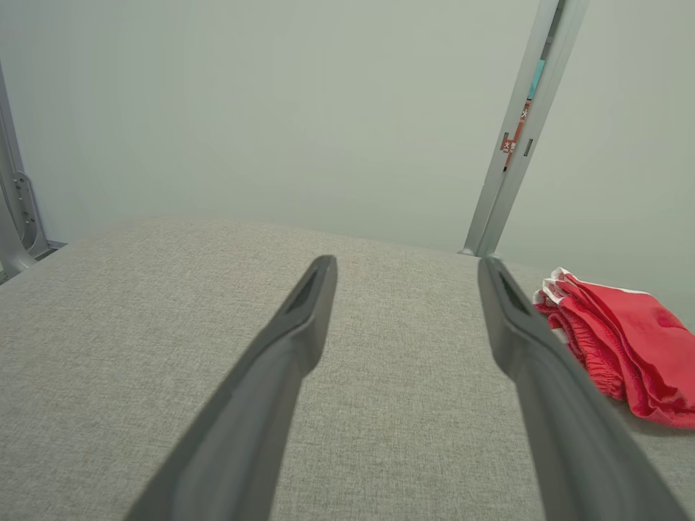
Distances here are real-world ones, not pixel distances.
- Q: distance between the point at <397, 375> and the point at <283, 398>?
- about 8.2 inches
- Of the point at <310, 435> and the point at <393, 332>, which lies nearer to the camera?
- the point at <310, 435>
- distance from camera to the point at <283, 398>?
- about 2.9 inches
